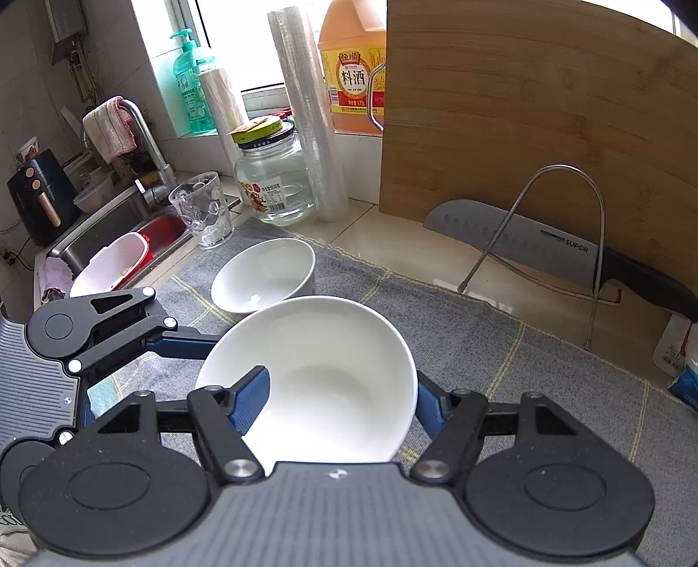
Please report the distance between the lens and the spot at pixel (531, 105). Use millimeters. About 200 millimeters.
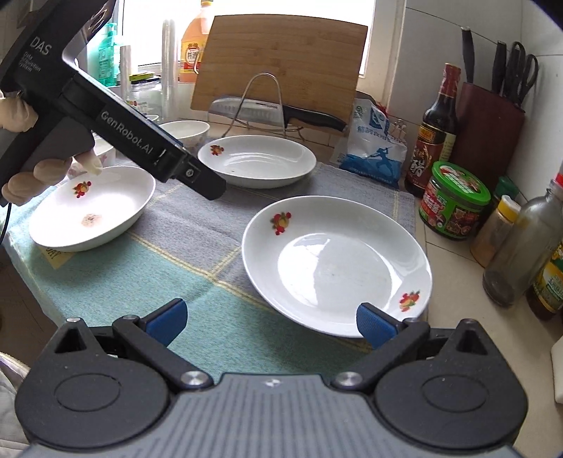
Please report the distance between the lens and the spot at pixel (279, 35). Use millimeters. About 423 millimeters.
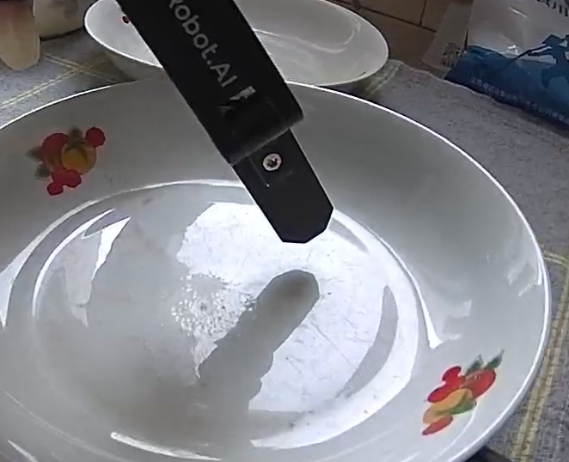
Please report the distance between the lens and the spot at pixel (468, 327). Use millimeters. About 156 millimeters.
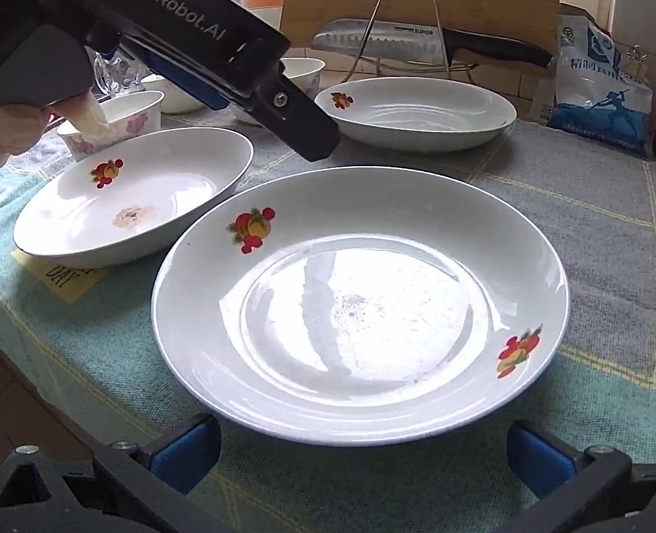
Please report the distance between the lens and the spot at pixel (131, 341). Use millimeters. About 206 millimeters.
